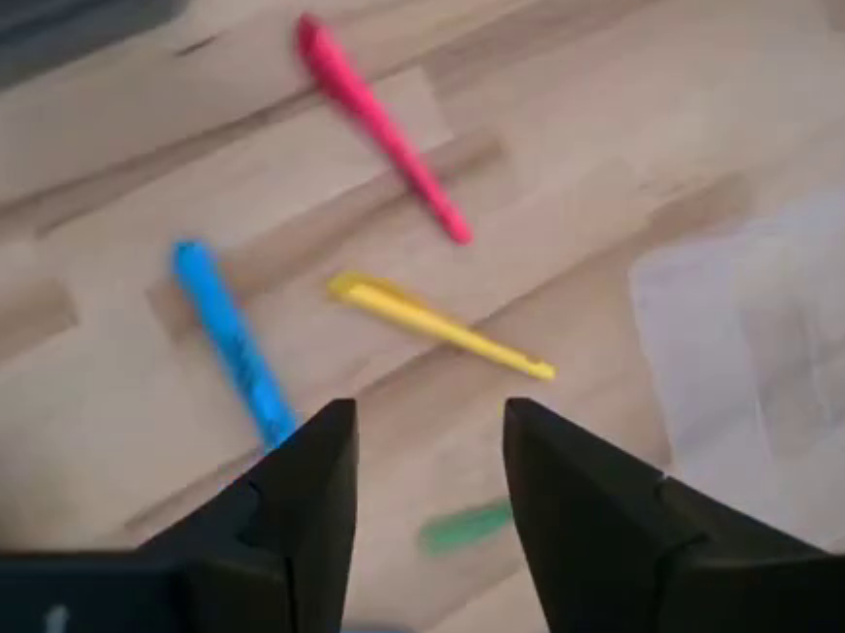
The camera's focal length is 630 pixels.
[request] Tell me the move, in the camera's own directions (left/right, up/down, forward/back), that brings the green marker located at (461, 529) to where the red marker located at (337, 76) is.
[reply] left by 0.066 meters; up by 0.233 meters; back by 0.042 meters
[request] From the red marker located at (337, 76) to the blue marker located at (199, 274): what is the 3D move in camera-relative left/right, up/down and forward/back?
[reply] left by 0.062 meters; down by 0.097 meters; back by 0.017 meters
[request] Can you confirm whether the gripper is to the right of the yellow marker located at (358, 288)? (Y/N)
[reply] Y
[request] Picture the gripper moving 0.35 meters forward the way it points: would its fingertips end up past the yellow marker located at (358, 288)? (Y/N)
[reply] Y
[request] Down or up: in the picture, where is the red marker located at (337, 76) compared with the yellow marker located at (358, 288)?
[reply] up
